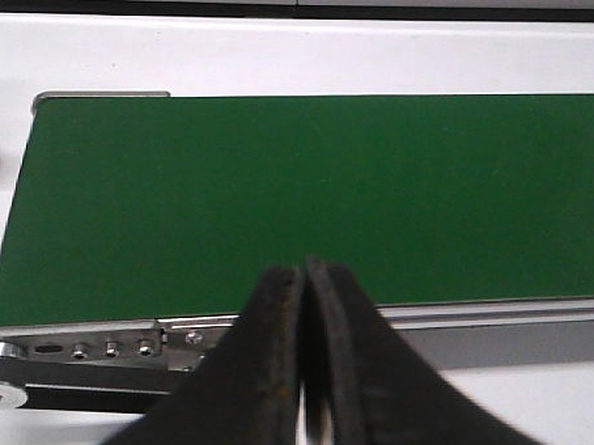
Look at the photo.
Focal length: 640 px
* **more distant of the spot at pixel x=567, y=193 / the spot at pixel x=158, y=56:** The spot at pixel x=158, y=56
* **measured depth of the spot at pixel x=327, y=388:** 0.089 m
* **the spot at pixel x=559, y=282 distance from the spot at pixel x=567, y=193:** 0.064 m
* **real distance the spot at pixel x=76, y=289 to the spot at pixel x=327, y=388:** 0.242 m
